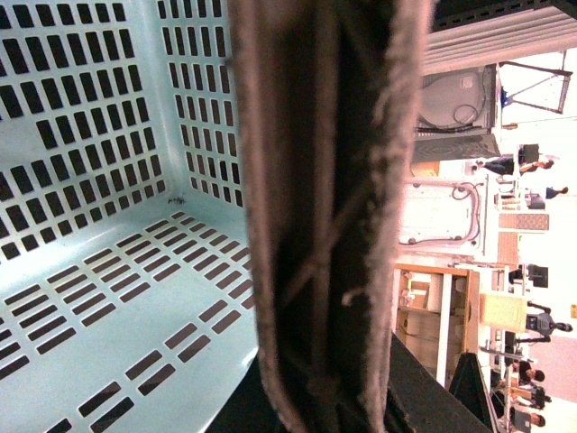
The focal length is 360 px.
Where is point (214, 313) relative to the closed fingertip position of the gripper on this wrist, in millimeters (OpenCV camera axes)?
(-39, 17, 36)

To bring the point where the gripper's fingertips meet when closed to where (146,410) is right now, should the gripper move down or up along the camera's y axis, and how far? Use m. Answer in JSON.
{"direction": "down", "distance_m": 0.042}

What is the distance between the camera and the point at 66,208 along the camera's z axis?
0.156 m

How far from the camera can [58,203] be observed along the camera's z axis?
0.153 metres

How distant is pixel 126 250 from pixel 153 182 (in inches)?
1.49

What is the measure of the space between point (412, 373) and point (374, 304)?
2.1 cm

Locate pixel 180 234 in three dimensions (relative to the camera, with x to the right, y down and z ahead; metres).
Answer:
(-0.053, 0.006, 0.176)

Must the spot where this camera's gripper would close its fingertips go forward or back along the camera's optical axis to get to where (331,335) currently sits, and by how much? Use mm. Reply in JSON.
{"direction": "back", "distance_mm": 45}

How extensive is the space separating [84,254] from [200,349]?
80 millimetres

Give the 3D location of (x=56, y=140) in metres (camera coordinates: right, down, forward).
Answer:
(-0.094, -0.033, 0.145)

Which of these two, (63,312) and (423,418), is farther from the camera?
(63,312)

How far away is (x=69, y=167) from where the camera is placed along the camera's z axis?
0.152m

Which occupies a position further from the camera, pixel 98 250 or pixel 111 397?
pixel 98 250

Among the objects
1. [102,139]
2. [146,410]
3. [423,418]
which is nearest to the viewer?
[423,418]

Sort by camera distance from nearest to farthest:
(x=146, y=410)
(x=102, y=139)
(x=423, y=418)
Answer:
(x=423, y=418) < (x=146, y=410) < (x=102, y=139)

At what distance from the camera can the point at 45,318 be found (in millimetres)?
138

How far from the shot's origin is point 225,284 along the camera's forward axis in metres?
0.150

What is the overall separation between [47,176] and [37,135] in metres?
0.017

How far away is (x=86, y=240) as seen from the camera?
16.7 centimetres

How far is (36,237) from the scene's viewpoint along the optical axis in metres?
0.151

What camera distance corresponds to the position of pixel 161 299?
0.144 meters

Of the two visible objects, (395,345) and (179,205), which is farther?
(179,205)

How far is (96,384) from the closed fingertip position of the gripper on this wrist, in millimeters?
84

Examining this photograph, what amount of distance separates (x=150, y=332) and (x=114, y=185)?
0.076m

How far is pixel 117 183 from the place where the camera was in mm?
170

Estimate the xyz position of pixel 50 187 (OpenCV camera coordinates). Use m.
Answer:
(-0.099, -0.014, 0.149)
